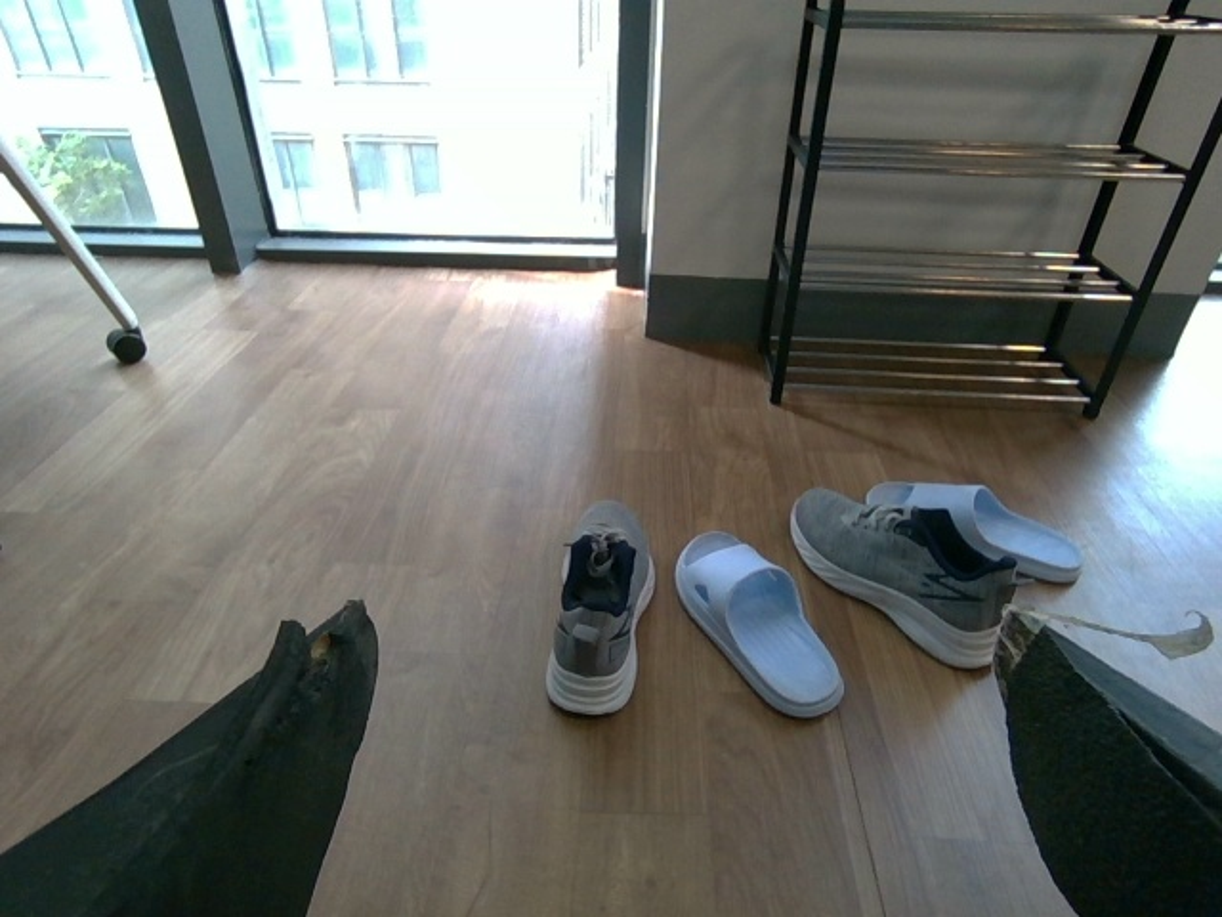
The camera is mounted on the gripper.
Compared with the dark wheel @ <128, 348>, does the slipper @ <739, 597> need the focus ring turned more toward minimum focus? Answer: Yes.
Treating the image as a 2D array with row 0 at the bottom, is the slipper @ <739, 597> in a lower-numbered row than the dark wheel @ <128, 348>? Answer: Yes.
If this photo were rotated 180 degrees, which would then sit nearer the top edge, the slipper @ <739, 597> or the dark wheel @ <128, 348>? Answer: The slipper.
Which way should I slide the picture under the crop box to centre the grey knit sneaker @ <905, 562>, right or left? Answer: Left.
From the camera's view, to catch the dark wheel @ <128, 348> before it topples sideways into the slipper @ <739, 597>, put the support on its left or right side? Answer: Right.
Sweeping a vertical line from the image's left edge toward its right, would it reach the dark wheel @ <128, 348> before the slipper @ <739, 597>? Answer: Yes.
